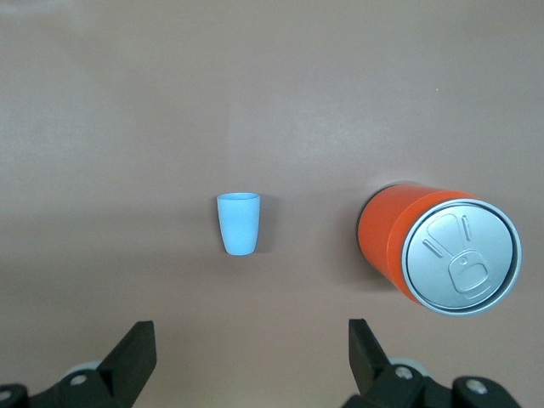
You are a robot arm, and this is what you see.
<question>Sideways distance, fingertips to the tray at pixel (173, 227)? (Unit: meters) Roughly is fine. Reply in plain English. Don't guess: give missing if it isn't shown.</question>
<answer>missing</answer>
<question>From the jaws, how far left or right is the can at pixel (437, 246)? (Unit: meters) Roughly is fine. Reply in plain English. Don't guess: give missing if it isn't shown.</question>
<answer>Just about 0.24 meters right.</answer>
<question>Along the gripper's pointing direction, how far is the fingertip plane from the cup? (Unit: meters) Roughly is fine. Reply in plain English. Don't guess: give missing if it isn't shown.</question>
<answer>0.41 meters more.</answer>
